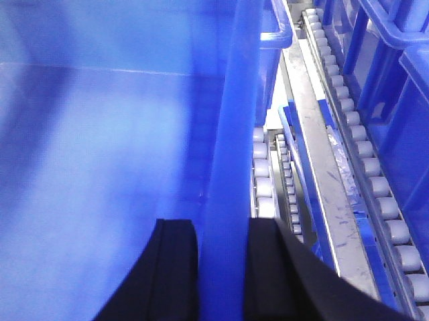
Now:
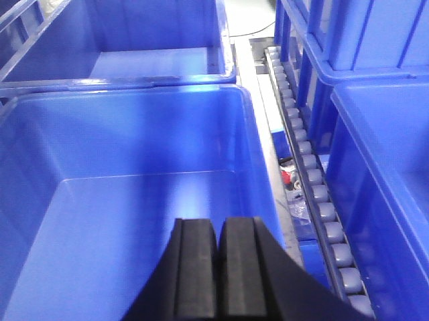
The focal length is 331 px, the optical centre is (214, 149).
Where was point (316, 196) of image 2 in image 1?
[366, 170]
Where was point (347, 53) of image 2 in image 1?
[419, 13]
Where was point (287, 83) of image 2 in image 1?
[329, 49]
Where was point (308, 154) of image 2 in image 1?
[356, 125]
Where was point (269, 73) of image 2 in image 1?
[307, 37]
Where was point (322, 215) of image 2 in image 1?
[375, 189]
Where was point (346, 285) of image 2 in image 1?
[403, 264]
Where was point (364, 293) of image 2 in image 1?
[423, 272]
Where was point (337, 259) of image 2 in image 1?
[392, 236]
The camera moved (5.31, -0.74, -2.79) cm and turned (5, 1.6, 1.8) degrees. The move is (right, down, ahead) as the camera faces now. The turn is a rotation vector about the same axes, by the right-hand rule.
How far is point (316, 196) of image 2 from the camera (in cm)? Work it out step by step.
Same point in image 1: (366, 170)
Lens distortion: small
Corrected for the turn = (366, 170) rotated by (-5, -1.6, -1.8) degrees = (357, 194)
Shift in x = 357 - 316 = 41 px
Pixels from centre = 357 - 214 = 143 px
Depth = (focal length * move right - pixels from centre * move ahead) / shift = (331 * 5.31 - 143 * (-2.79)) / 41 = (1757.61 - (-398.97)) / 41 = 2156.58 / 41 = 52.6 cm
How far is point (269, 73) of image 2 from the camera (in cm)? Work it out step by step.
Same point in image 1: (307, 37)
Lens distortion: small
Corrected for the turn = (307, 37) rotated by (-5, -1.6, -1.8) degrees = (292, 66)
Shift in x = 292 - 269 = 23 px
Pixels from centre = 292 - 214 = 78 px
Depth = (focal length * move right - pixels from centre * move ahead) / shift = (331 * 5.31 - 78 * (-2.79)) / 23 = (1757.61 - (-217.62)) / 23 = 1975.23 / 23 = 85.9 cm
